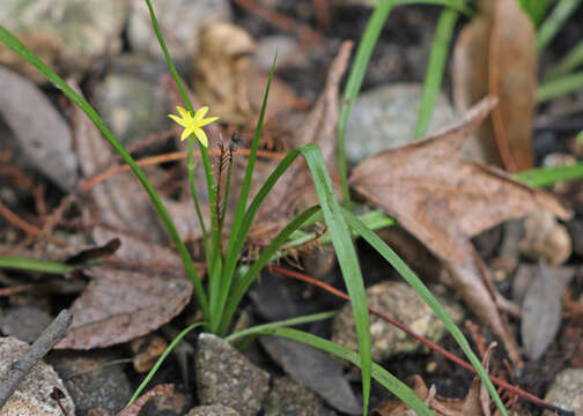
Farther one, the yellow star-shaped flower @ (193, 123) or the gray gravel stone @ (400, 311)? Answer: The gray gravel stone.
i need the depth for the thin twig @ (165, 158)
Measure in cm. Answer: 29.1 cm.
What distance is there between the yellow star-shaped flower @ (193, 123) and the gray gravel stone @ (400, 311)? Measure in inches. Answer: 4.1 in.
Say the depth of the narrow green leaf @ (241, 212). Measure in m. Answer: 0.236 m.
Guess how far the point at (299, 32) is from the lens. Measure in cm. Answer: 38.5 cm.
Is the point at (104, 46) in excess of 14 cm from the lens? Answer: Yes.
